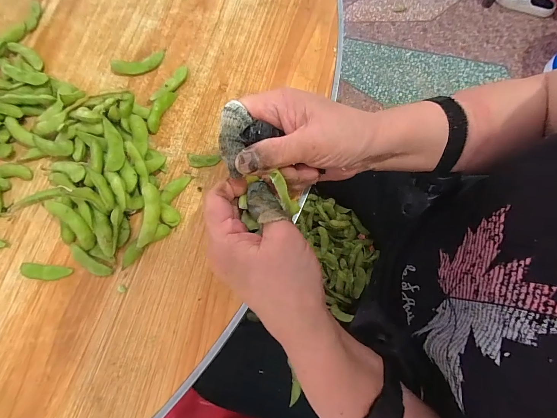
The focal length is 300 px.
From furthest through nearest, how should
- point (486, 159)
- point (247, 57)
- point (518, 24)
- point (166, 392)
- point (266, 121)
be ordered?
point (518, 24) > point (247, 57) > point (486, 159) > point (166, 392) > point (266, 121)

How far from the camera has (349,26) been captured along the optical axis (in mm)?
1167

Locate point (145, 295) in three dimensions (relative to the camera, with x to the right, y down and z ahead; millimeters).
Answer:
(-116, 75, 264)

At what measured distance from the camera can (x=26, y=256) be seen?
27.4cm

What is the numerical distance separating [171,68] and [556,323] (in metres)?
0.38

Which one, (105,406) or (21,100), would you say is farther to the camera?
(21,100)

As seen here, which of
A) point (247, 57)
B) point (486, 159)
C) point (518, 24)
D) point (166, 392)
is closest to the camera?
point (166, 392)

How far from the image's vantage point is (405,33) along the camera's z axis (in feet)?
3.82

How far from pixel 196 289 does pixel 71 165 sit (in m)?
0.15

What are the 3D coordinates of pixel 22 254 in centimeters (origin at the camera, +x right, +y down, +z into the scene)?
(-23.1, 4.1, 27.5)

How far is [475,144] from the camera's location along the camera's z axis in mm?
278

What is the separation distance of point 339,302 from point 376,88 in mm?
904

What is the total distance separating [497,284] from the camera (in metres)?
0.21

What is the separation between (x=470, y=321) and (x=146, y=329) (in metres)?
0.26

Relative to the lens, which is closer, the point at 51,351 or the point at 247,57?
the point at 51,351

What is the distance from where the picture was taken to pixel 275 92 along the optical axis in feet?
0.73

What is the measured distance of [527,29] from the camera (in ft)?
3.73

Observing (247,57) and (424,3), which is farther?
(424,3)

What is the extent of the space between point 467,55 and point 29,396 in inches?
57.51

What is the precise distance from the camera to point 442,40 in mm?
1151

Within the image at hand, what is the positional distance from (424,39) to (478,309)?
4.073 feet

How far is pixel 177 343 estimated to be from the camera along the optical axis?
10.07 inches

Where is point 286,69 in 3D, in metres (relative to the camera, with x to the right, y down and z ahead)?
(0.009, -0.146, 0.318)
